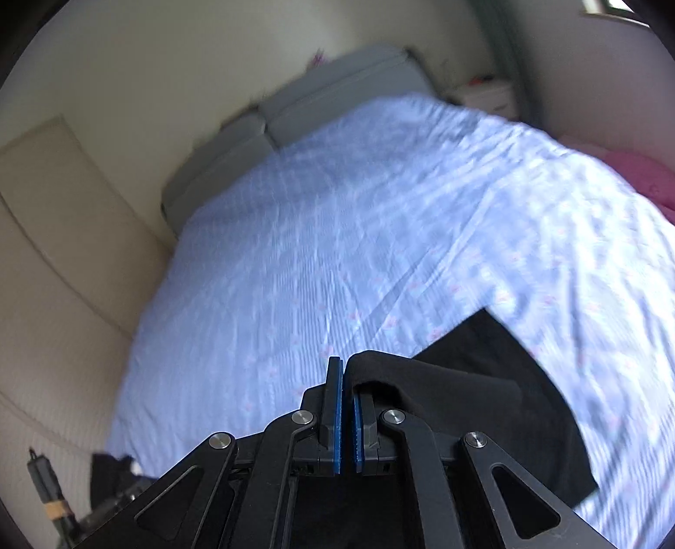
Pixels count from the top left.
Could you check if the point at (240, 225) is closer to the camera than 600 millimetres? No
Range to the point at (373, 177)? 686 millimetres
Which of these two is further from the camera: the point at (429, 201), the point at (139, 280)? The point at (139, 280)
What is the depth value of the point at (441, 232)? 430 millimetres
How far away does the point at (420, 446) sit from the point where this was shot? 61 millimetres
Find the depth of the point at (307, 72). 1157 millimetres
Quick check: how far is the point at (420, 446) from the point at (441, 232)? 417 millimetres
